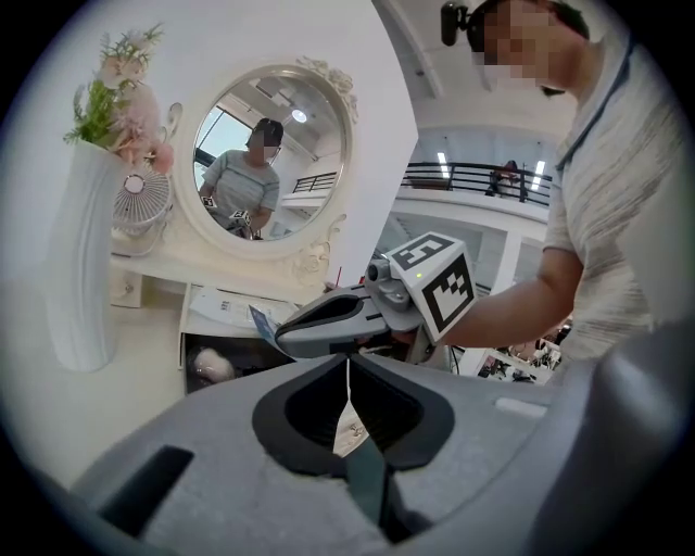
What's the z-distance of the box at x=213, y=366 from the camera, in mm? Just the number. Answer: 159
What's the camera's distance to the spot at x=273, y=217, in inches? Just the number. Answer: 18.2
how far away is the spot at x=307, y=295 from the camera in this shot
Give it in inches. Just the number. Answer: 21.3
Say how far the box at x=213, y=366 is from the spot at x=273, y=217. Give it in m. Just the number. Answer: 0.425
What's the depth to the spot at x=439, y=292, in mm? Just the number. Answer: 119
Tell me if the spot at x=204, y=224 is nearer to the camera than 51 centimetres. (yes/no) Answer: yes
